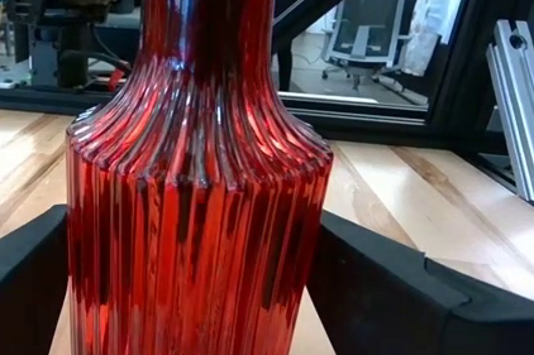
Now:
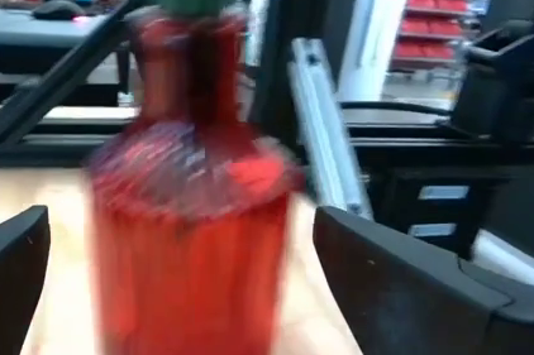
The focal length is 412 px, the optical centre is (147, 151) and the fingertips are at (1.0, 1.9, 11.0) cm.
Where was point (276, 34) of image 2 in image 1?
[474, 19]
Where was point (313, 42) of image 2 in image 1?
[517, 23]
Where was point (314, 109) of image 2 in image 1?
[516, 92]
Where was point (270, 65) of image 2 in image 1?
[464, 48]
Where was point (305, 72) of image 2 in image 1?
[506, 54]
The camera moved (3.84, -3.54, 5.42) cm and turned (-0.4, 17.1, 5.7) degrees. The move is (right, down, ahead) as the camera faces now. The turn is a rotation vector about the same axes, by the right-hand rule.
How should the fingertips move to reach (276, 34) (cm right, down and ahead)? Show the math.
In image 1: (474, 19)
Lens distortion: small, but the parallax is too slight for a reliable depth
Depth ~ 31.6 cm
Right of the camera = (x - centre x) * depth / focal length = (276 - 147) * 31.6 / 412 = 9.9 cm
Down from the camera = (y - centre y) * depth / focal length = (34 - 151) * 31.6 / 412 = -9.0 cm
From the fingertips = (right, down, depth) - fingertips = (9.9, -9.0, 31.6) - (1.0, 1.9, 11.0) = (8.9, -10.9, 20.6) cm
Between the fingers? no
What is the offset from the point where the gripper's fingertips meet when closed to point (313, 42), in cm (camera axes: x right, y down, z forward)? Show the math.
In image 1: (517, 23)
Lens distortion: small
With the camera's turn undone = (517, 23) rotated by (0.4, -17.1, -5.7) degrees = (327, 18)
Disparity in y = 18 - 42 = -24 px
Pixels from centre = 18 - 151 = -133 px
Depth = (focal length * move down - pixels from centre * move ahead) / disparity = (412 * (-3.54) - (-133) * 5.42) / (-24) = (-1458.48 - (-720.86)) / (-24) = -737.62 / (-24) = 30.7 cm
Right of the camera ~ 12.5 cm
Down from the camera ~ -8.3 cm
From the fingertips = (right, down, depth) - fingertips = (12.5, -8.3, 30.7) - (1.0, 1.9, 11.0) = (11.5, -10.2, 19.7) cm
Between the fingers? no
